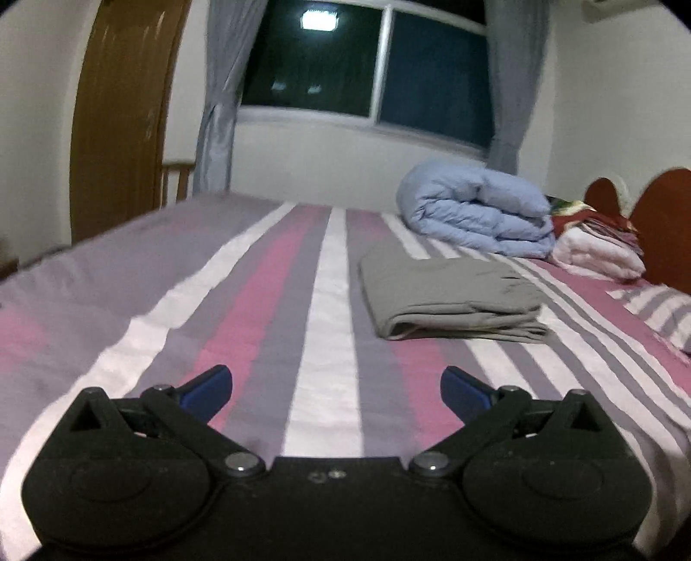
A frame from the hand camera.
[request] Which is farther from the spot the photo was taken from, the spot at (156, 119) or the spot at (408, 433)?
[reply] spot at (156, 119)
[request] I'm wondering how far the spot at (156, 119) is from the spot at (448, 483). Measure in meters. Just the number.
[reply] 2.109
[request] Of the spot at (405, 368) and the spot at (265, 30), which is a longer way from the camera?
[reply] spot at (265, 30)
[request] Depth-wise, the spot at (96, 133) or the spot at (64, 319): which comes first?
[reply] spot at (64, 319)
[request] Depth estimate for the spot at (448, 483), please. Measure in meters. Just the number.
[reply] 0.052
